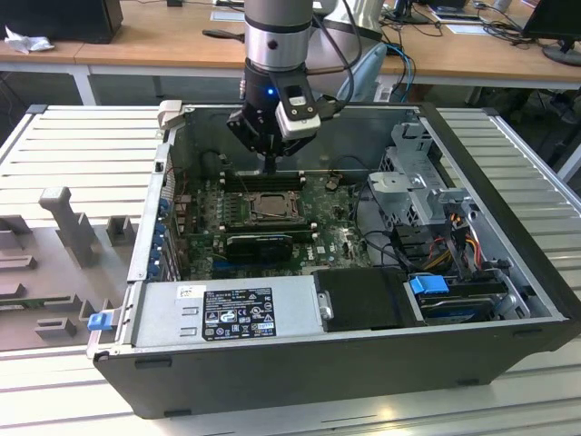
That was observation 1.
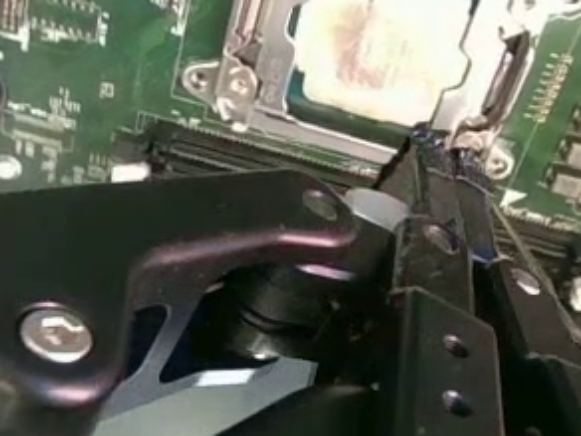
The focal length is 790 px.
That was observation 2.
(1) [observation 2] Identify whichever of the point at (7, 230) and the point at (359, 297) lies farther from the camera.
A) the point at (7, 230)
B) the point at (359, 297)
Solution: B)
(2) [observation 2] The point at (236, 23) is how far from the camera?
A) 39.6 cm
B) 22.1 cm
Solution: B)
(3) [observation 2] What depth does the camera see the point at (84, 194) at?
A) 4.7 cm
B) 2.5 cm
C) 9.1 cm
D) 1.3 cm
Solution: C)
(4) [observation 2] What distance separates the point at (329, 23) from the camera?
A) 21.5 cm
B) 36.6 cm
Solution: A)
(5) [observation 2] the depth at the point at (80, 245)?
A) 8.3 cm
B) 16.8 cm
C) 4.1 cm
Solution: A)
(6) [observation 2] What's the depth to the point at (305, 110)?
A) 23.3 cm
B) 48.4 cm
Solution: A)
